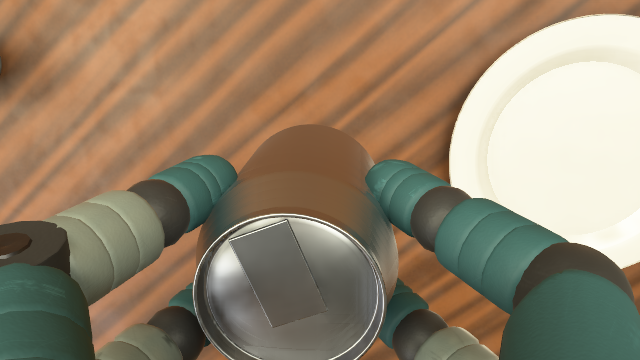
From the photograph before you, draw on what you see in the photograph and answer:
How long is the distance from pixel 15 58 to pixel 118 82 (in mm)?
103

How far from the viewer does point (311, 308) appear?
97 mm

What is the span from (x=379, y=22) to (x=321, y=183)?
0.321 metres

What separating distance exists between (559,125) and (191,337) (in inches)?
15.14

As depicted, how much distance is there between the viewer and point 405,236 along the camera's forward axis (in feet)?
1.427

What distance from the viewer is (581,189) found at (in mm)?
403

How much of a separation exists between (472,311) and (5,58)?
0.530m

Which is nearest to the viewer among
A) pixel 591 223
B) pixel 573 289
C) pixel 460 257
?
pixel 573 289

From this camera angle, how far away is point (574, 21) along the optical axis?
1.162ft

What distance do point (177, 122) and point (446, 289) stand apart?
320mm

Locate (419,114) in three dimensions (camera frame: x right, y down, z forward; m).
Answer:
(0.092, -0.061, 0.402)

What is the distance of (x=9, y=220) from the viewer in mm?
467

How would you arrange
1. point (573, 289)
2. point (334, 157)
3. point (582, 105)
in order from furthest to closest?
1. point (582, 105)
2. point (334, 157)
3. point (573, 289)

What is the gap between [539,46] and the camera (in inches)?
14.28

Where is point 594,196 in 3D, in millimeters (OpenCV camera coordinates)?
(256, 15, 404)

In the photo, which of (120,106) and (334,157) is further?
(120,106)

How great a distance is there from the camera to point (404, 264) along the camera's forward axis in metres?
0.443

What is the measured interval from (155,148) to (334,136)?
0.335 metres

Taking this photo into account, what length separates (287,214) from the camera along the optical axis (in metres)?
0.089

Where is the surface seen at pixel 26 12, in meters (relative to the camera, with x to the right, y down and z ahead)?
(-0.275, -0.157, 0.406)

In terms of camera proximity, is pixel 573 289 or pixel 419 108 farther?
pixel 419 108

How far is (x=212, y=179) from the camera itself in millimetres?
106
